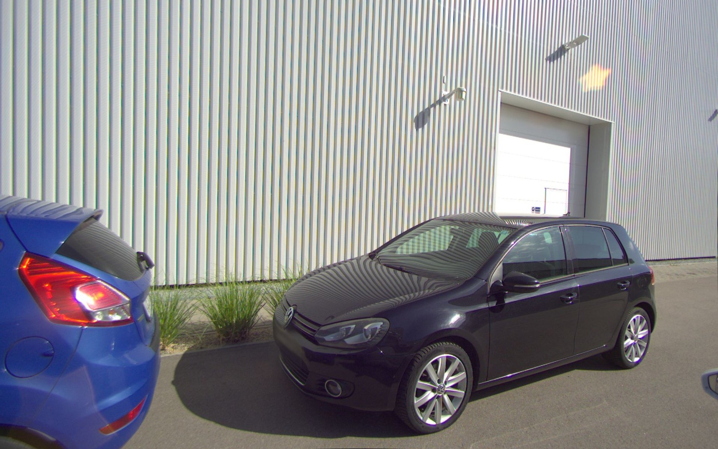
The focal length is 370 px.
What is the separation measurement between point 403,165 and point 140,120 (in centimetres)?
482

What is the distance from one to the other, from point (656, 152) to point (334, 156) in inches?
503

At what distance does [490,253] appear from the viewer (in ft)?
9.32

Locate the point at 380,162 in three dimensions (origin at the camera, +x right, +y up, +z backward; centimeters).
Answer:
(39, 127, -756)

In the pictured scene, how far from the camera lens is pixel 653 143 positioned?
42.8 feet

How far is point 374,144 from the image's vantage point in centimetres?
749

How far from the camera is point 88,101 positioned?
5.17m

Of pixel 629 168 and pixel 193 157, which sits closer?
pixel 193 157

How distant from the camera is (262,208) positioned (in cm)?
642

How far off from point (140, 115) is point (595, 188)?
41.2 ft

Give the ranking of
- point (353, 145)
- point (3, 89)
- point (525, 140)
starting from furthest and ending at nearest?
point (525, 140)
point (353, 145)
point (3, 89)

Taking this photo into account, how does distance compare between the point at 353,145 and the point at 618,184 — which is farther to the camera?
the point at 618,184

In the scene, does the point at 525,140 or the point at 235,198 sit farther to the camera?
the point at 525,140

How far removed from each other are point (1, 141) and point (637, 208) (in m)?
16.3

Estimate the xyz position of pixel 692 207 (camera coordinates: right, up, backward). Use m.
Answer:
(13.34, 0.79, -14.87)

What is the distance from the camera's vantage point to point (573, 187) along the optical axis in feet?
39.3

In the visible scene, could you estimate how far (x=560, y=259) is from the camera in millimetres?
3259

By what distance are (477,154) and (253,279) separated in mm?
5881

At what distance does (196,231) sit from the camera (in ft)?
19.4

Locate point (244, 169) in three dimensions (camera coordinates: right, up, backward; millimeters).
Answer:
(-1993, 944, -6250)

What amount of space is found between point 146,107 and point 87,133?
0.85m

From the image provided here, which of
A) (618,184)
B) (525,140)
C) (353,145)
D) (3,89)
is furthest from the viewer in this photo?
(618,184)

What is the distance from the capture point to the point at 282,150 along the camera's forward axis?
6529 millimetres
